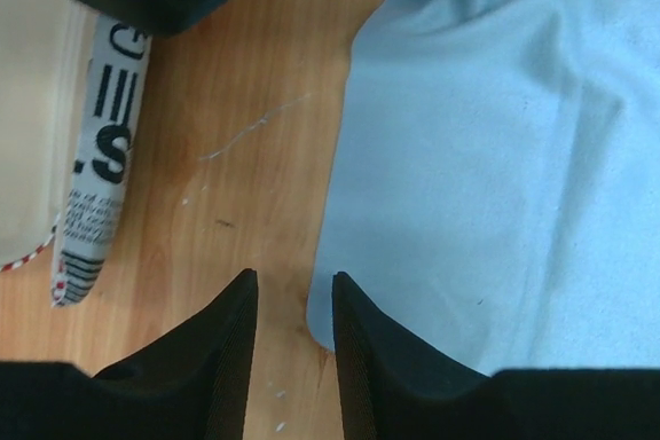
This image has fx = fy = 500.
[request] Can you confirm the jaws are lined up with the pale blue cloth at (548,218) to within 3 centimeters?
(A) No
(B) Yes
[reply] (A) No
